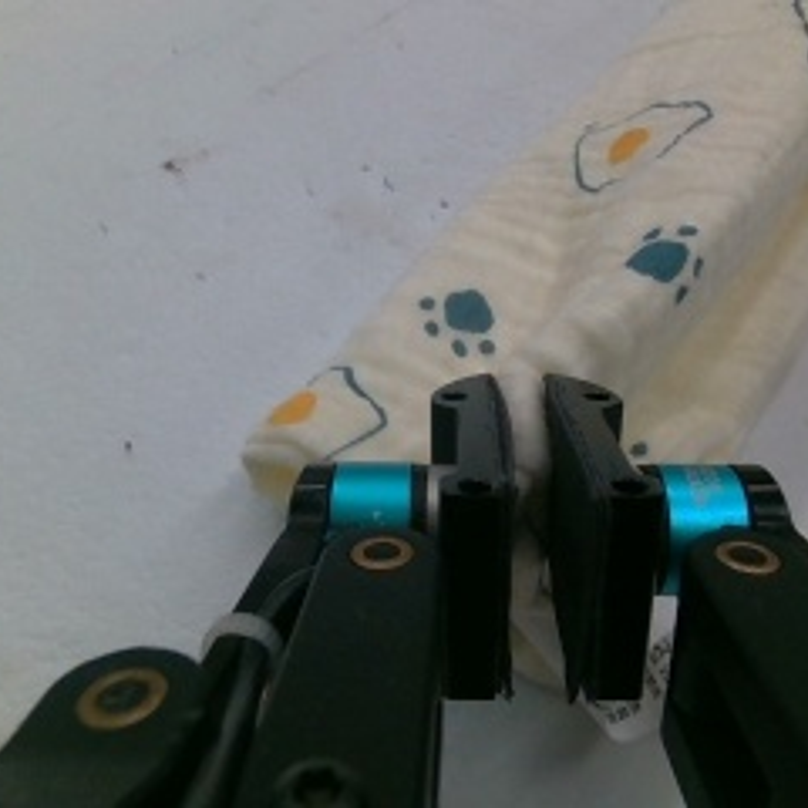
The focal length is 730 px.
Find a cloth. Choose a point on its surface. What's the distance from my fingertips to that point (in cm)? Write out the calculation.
Where the fingertips would meet: at (510, 452), depth ~ 11.4 cm
Cloth: at (637, 267), depth ~ 12.9 cm
Ahead = object depth - fingertip depth = 12.9 - 11.4 = 1.5 cm
Right of the fingertips ~ 2.4 cm
Down from the fingertips ~ -3.2 cm
Straight-line distance = sqrt(ahead**2 + right**2 + down**2) = sqrt(1.5**2 + 2.4**2 + (-3.2)**2) = 4.3 cm
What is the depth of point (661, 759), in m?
0.112
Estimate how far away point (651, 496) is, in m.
0.077
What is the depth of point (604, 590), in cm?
7.8
